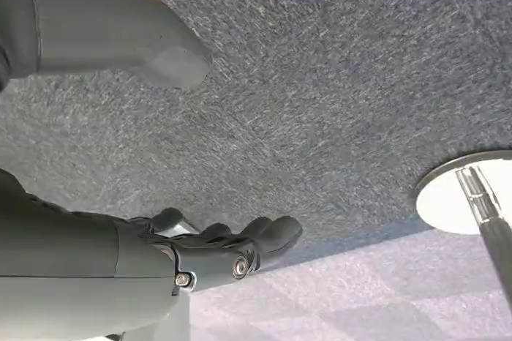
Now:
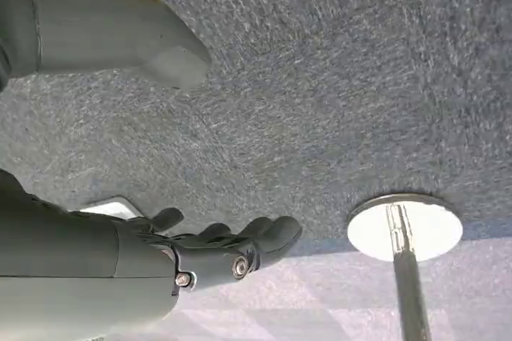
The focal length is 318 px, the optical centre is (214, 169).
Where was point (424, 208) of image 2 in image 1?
[505, 165]
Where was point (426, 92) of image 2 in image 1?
[479, 30]
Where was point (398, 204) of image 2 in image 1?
[470, 166]
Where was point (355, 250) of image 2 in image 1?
[430, 228]
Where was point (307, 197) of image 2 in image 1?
[362, 179]
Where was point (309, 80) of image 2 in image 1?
[338, 50]
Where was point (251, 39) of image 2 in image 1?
[270, 23]
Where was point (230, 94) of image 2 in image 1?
[259, 85]
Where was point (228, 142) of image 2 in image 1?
[267, 136]
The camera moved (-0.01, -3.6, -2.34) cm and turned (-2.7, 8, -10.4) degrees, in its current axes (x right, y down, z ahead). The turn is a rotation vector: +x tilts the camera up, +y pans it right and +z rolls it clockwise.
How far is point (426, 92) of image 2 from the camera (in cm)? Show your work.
In image 1: (479, 30)
Lens distortion: small
Corrected for the turn = (479, 30) rotated by (2.7, -8, 10.4) degrees = (434, 70)
Disparity in y = 70 - 92 = -22 px
Pixels from centre = 70 - 169 = -99 px
Depth = (focal length × move down - pixels from centre × move ahead) / disparity = (318 × (-3.6) - (-99) × (-2.34)) / (-22) = (-1144.8 - 231.66) / (-22) = -1376.46 / (-22) = 62.6 cm
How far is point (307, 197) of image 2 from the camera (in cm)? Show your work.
In image 1: (362, 179)
Lens distortion: small
Corrected for the turn = (362, 179) rotated by (2.7, -8, 10.4) degrees = (308, 185)
Disparity in y = 185 - 197 = -12 px
Pixels from centre = 185 - 169 = 16 px
Depth = (focal length × move down - pixels from centre × move ahead) / disparity = (318 × (-3.6) - 16 × (-2.34)) / (-12) = (-1144.8 - (-37.44)) / (-12) = -1107.36 / (-12) = 92.3 cm
